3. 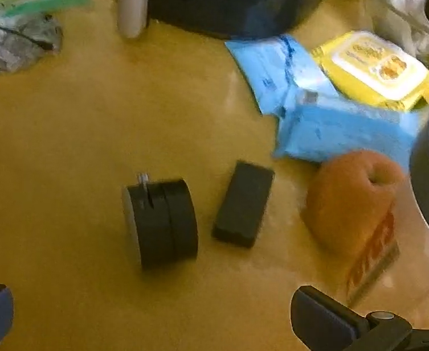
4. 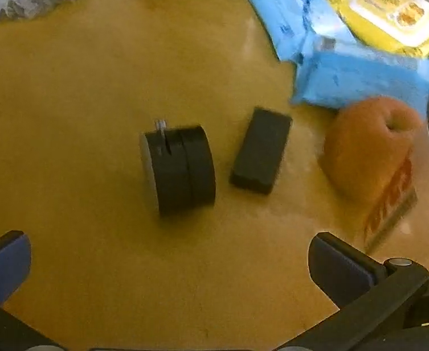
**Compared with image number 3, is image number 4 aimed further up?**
no

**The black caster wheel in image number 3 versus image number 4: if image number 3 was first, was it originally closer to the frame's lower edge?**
yes

